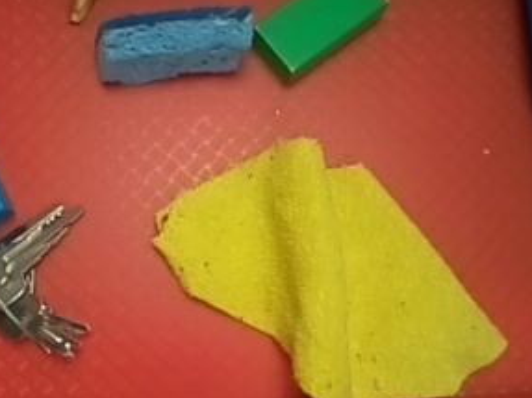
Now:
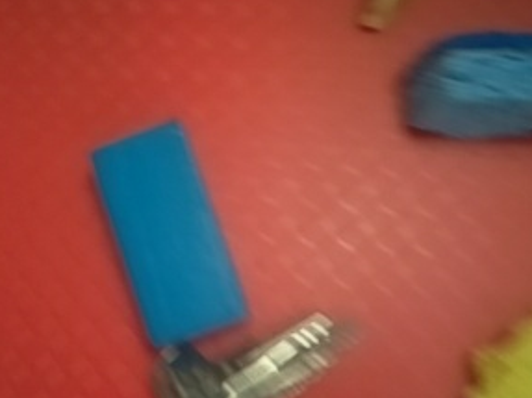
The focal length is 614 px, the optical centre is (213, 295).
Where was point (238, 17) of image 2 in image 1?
out of view
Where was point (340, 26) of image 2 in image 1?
[54, 23]
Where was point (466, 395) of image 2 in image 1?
[155, 242]
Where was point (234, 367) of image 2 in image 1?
[8, 246]
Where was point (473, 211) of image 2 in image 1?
[149, 128]
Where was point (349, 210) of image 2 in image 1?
[71, 138]
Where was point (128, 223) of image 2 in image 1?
out of view
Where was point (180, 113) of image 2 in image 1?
out of view
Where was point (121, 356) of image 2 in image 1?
out of view
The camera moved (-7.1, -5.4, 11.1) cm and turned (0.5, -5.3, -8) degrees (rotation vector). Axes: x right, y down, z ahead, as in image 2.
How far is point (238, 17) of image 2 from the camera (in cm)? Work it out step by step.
Match in image 1: out of view, so can't triangulate
Depth ≈ 19.3 cm
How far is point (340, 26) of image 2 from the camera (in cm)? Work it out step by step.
Match in image 1: (54, 23)
Lens distortion: too large to triangulate
Depth ≈ 19.1 cm
